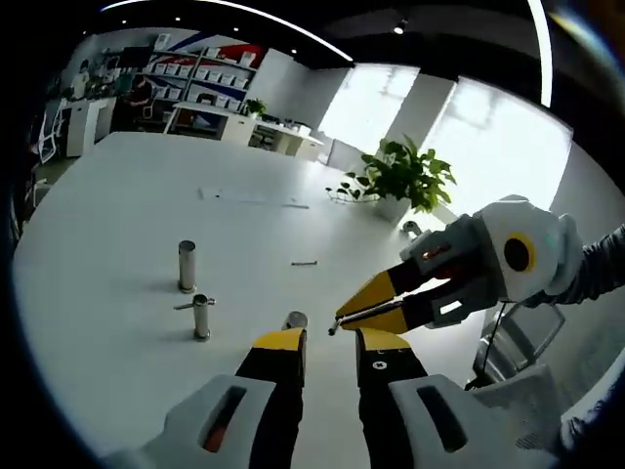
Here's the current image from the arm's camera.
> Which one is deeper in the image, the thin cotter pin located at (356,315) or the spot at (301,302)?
spot at (301,302)
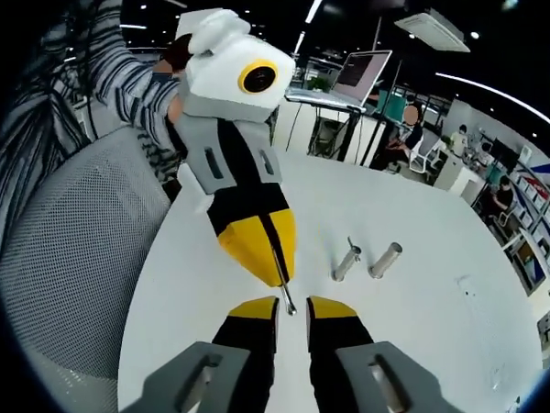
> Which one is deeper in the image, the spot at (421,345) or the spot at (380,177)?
spot at (380,177)
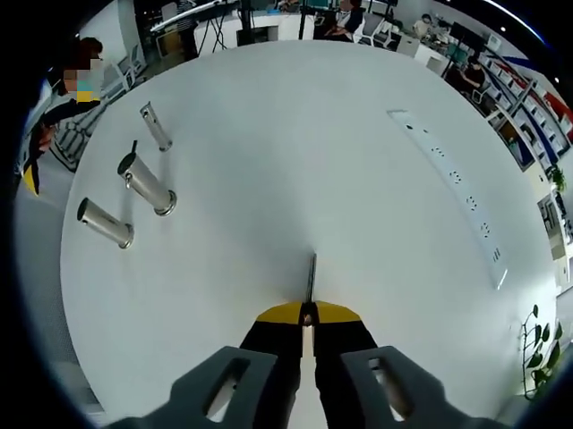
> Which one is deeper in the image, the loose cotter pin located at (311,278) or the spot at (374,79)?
spot at (374,79)
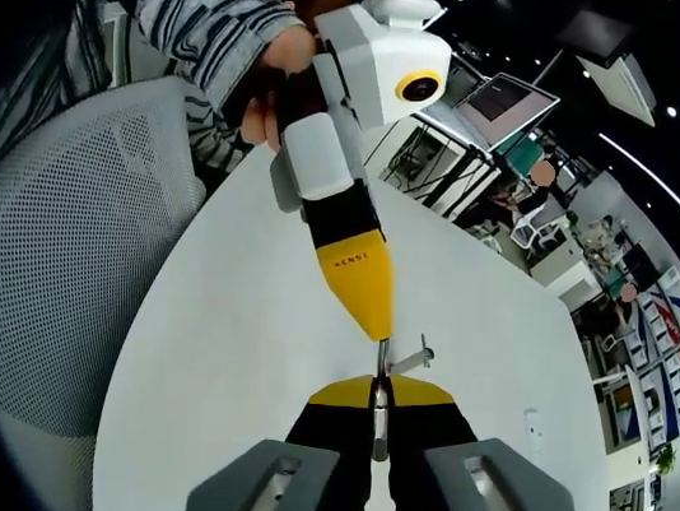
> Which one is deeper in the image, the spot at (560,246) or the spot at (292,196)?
spot at (560,246)
